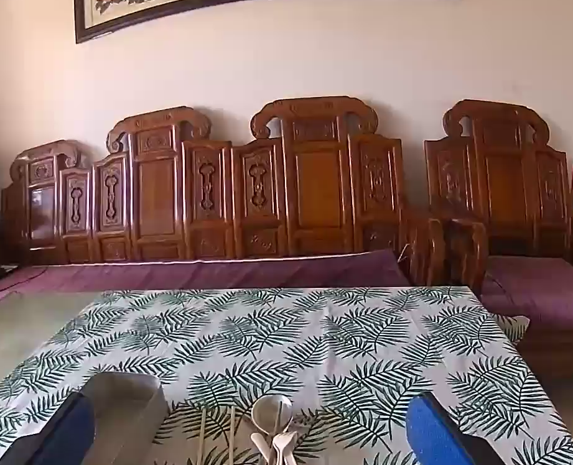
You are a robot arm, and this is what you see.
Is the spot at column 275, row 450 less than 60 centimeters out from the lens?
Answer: Yes.
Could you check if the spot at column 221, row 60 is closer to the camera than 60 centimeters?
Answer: No.
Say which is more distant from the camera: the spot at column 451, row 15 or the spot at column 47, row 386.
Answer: spot at column 451, row 15
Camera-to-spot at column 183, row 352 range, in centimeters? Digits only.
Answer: 66.2
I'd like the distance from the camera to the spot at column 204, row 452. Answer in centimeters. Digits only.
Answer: 41.8
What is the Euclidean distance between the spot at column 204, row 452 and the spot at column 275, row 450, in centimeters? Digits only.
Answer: 9.6
